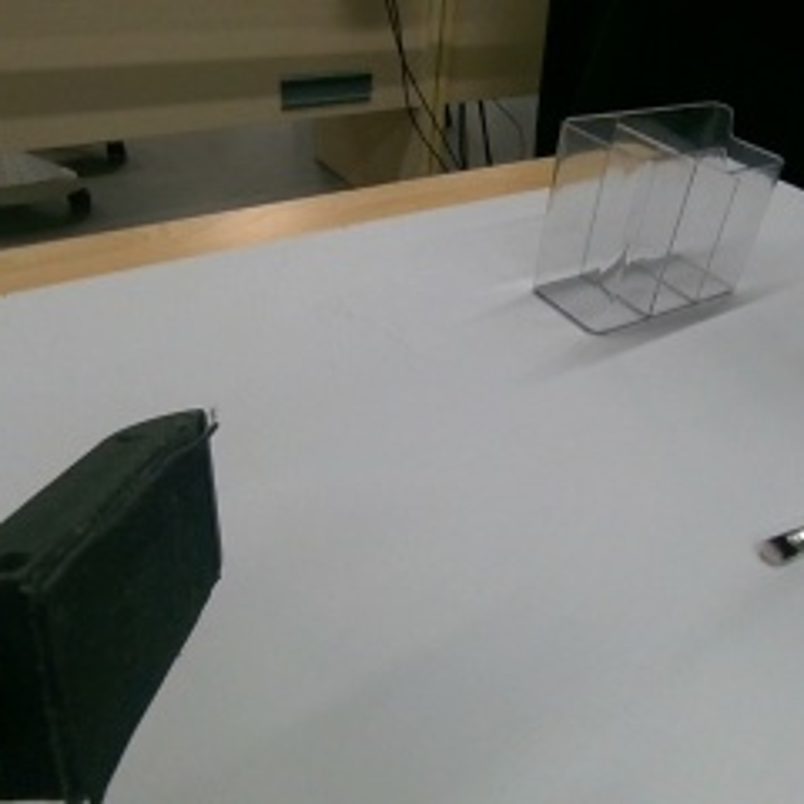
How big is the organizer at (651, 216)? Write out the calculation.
True span ≈ 12.8 cm
Opposite edges: (637, 321), (679, 104)
Span in the image = √((679 − 637)² + (321 − 104)²) = 221 px
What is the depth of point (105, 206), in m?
1.825
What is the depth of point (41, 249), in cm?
46.1
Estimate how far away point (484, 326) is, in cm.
39.9
